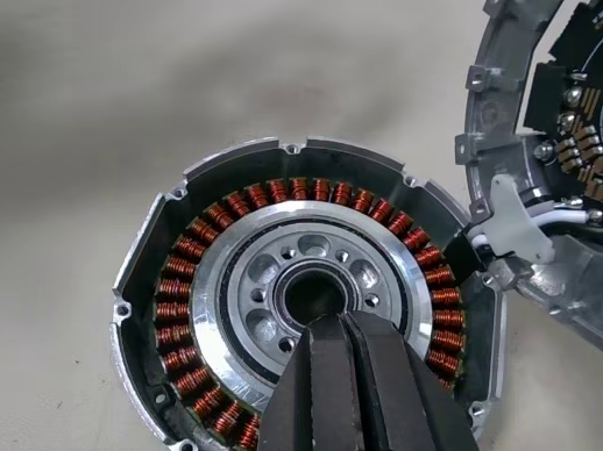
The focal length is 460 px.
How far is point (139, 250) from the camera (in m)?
0.11
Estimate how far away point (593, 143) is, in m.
0.09
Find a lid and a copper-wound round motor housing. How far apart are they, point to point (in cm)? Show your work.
Lid: at (583, 180), depth ≈ 9.5 cm
Copper-wound round motor housing: at (276, 235), depth ≈ 11.8 cm
Difference across the image ≈ 6.6 cm
Depth difference = 11.8 - 9.5 = 2.3 cm
Total distance = √(difference across the image² + depth difference²) = √(6.6² + 2.3²) = 7.0 cm
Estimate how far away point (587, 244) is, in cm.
9.5
